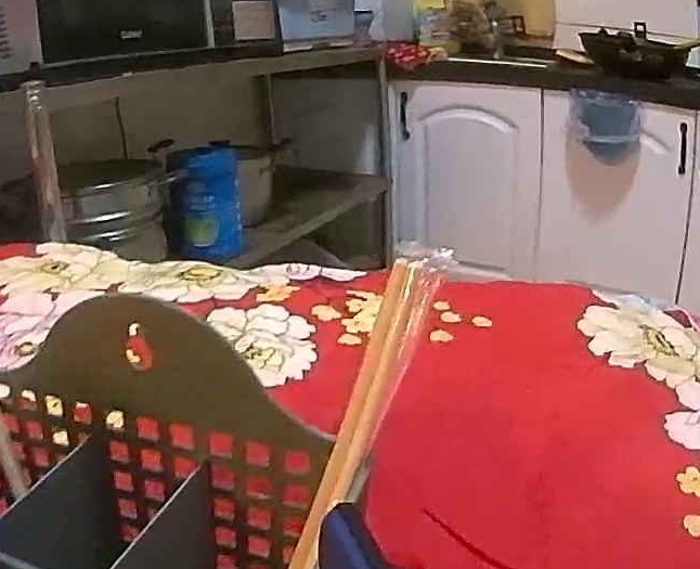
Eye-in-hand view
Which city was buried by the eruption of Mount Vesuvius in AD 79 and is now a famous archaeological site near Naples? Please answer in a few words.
Pompeii
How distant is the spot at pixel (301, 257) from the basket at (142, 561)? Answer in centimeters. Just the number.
137.4
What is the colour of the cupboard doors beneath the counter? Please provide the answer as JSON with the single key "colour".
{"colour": "white"}
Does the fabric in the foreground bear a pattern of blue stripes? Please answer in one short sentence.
No, the fabric bears a floral pattern.
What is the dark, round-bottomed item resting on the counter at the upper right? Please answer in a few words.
A black cooking pan
